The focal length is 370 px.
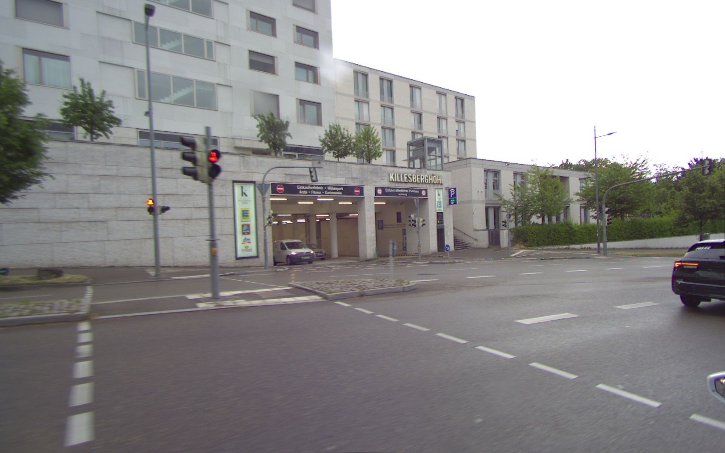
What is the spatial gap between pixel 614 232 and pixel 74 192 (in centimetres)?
4459

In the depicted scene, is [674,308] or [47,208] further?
[47,208]

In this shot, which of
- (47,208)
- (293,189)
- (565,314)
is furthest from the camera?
(293,189)

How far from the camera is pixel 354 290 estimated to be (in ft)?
27.1

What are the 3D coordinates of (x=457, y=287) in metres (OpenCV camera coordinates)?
(2.47, 1.49, 9.97)

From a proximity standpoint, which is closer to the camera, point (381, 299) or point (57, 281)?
point (381, 299)

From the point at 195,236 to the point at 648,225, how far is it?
147 ft

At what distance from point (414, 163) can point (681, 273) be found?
28.3 metres

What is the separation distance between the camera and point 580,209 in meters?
51.3

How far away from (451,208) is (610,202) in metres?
18.1

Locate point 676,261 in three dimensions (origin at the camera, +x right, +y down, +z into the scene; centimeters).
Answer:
(555, 55, 664)

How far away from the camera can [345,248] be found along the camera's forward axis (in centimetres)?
4622

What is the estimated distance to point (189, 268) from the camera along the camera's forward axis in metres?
18.1

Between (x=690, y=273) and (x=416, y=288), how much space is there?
525 cm

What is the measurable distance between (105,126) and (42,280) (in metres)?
10.4

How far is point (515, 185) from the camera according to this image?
36.9 metres

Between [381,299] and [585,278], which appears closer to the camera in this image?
[381,299]

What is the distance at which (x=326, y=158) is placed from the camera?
32188 mm

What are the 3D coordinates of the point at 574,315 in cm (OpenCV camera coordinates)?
(377, 150, 669)

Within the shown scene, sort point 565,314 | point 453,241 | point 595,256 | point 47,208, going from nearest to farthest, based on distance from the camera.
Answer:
point 565,314, point 47,208, point 595,256, point 453,241

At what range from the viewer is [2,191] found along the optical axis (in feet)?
37.5

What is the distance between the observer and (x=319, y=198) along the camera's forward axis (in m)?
29.3

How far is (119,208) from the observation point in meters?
19.1
